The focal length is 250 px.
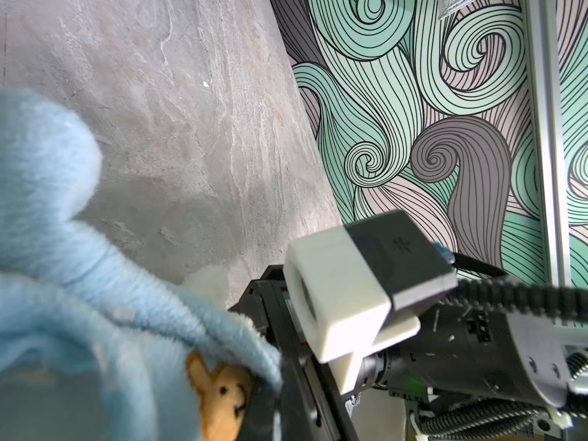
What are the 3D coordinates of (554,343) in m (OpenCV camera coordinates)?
(0.139, 0.062, 0.144)

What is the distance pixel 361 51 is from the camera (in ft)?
1.903

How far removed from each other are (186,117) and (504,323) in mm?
307

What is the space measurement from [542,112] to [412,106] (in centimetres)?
21.5

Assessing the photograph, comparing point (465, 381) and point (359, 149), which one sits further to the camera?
point (359, 149)

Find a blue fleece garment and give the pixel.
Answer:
(21, 228)

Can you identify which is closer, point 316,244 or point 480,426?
point 316,244

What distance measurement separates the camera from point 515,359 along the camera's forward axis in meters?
0.120

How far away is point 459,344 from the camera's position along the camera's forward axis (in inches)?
5.27

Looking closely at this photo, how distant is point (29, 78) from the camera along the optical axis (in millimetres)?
158

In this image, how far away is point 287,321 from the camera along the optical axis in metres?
0.135

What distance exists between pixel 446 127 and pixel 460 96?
58 millimetres

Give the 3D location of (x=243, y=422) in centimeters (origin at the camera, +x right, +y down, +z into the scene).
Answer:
(-1.3, 4.7, 6.0)

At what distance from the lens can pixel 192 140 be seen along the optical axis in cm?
27.3

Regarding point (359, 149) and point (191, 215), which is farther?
point (359, 149)

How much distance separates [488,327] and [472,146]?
0.573 metres

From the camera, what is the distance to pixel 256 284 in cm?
14.5

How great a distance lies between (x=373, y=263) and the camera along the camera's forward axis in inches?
3.06
